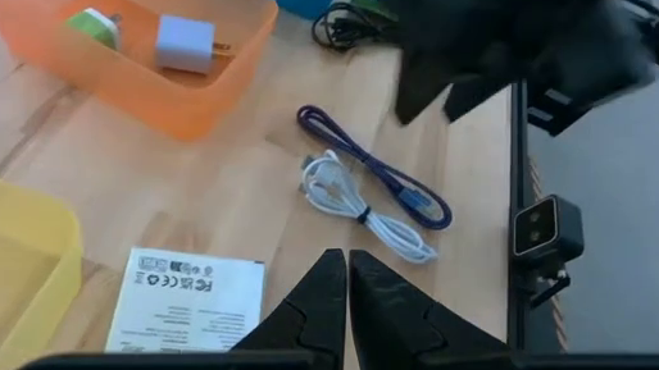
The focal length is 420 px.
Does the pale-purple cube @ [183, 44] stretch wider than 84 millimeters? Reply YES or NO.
NO.
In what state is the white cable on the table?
The white cable is coiled into a bundle and held together with a dark tie.
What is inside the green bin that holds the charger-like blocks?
The bin holding the charger-like blocks is orange, not green.
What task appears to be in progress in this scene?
The robot appears to be sorting cables and small electronic items on a table into bins.
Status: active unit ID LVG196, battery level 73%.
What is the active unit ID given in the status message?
LVG196
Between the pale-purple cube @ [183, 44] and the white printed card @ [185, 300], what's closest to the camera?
The white printed card.
